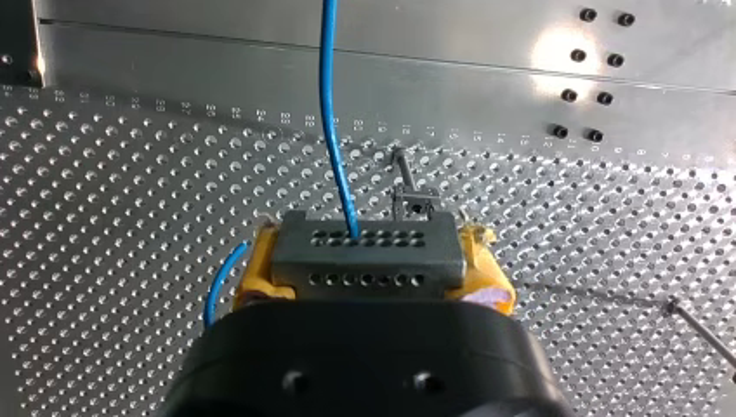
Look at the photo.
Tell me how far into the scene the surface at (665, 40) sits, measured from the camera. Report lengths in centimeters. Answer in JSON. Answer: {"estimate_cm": 42}
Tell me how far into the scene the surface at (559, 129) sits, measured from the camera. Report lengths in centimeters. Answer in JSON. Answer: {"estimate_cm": 45}
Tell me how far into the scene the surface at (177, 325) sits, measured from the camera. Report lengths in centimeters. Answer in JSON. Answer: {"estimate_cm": 52}
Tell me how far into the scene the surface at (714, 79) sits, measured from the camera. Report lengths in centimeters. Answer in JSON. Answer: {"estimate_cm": 44}
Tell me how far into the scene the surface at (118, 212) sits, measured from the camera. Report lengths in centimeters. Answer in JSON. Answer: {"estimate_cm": 47}
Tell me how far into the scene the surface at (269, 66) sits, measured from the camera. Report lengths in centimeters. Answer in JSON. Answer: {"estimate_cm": 43}
